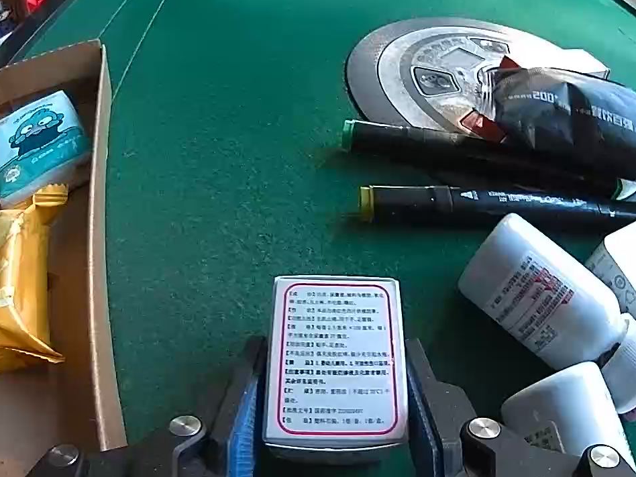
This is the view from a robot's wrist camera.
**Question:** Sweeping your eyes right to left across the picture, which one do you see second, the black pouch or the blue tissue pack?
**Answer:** the blue tissue pack

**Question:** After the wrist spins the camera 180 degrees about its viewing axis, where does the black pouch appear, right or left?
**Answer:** left

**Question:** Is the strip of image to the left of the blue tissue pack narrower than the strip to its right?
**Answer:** yes

